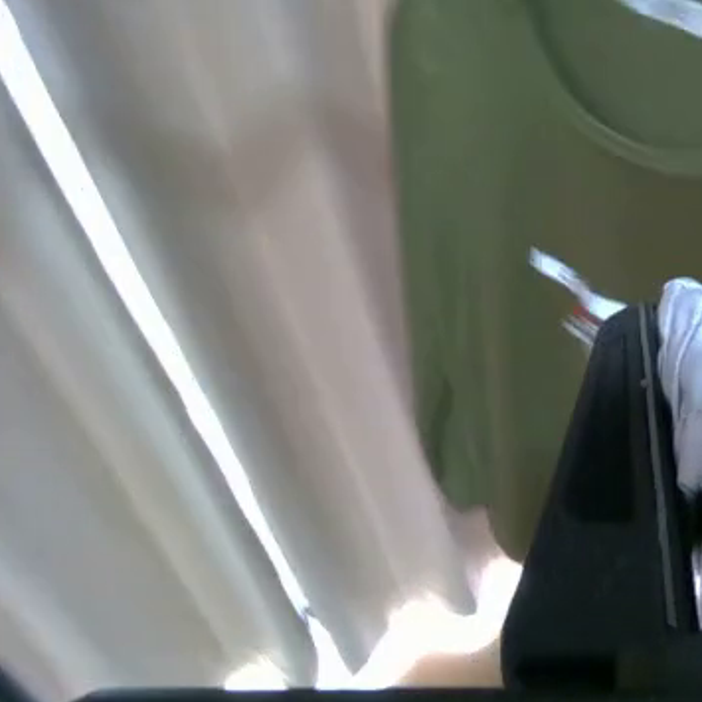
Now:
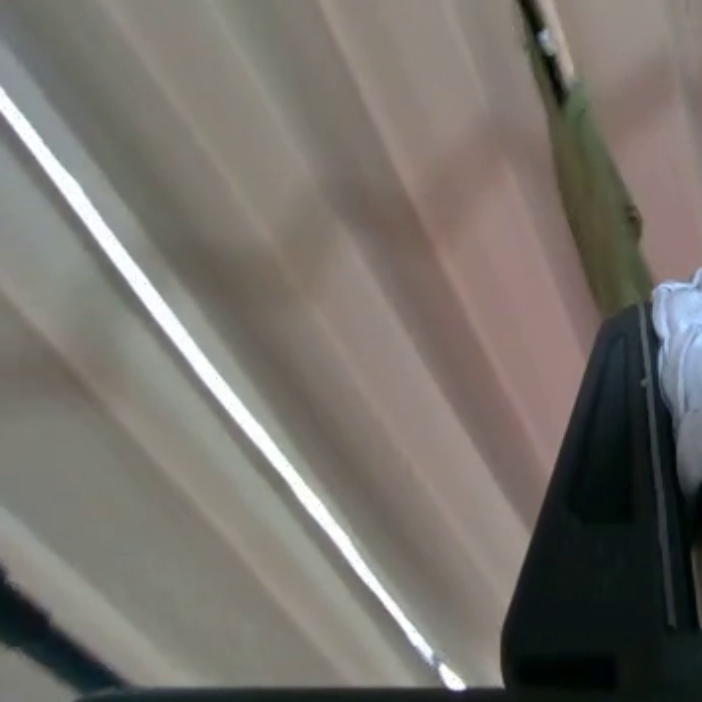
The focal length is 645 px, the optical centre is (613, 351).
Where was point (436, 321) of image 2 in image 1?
[389, 268]
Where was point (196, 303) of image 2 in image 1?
[122, 187]
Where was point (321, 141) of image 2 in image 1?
[307, 44]
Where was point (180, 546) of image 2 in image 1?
[43, 450]
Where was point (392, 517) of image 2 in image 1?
[294, 462]
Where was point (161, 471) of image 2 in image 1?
[37, 363]
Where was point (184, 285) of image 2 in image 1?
[112, 164]
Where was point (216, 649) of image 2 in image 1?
[61, 568]
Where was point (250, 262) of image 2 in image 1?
[196, 156]
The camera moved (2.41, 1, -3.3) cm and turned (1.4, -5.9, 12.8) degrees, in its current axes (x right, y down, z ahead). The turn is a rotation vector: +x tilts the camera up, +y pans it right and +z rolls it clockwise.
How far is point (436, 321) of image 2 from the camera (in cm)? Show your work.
Match in image 1: (389, 268)
Lens distortion: small
With the camera's turn undone = (389, 268) rotated by (-1.4, 5.9, -12.8) degrees = (450, 329)
Parallax in x = 450 - 436 = 14 px
Pixels from centre = 450 - 613 = -163 px
Depth = (focal length × move right - pixels from centre × move ahead) / parallax = (645 × 2.41 - (-163) × (-3.3)) / 14 = (1554.45 - 537.9) / 14 = 1016.55 / 14 = 72.6 cm
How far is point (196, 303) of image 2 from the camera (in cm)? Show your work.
Match in image 1: (122, 187)
Lens distortion: small
With the camera's turn undone = (122, 187) rotated by (-1.4, 5.9, -12.8) degrees = (201, 312)
Parallax in y = 312 - 303 = 9 px, too small to triangulate
Depth by eye ≈ 60.5 cm
